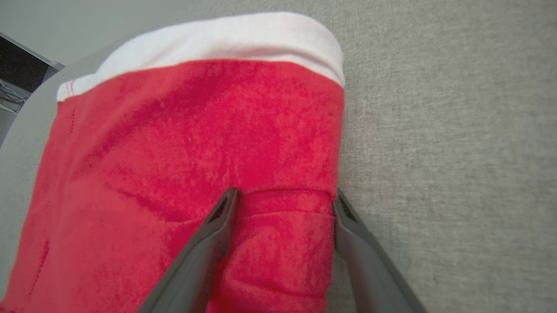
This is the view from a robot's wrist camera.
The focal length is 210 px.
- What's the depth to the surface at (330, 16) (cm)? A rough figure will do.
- 19 centimeters.
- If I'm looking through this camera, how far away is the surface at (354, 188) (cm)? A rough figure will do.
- 12 centimeters.
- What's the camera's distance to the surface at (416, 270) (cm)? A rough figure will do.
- 9 centimeters.
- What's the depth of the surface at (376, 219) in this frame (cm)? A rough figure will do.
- 11 centimeters.
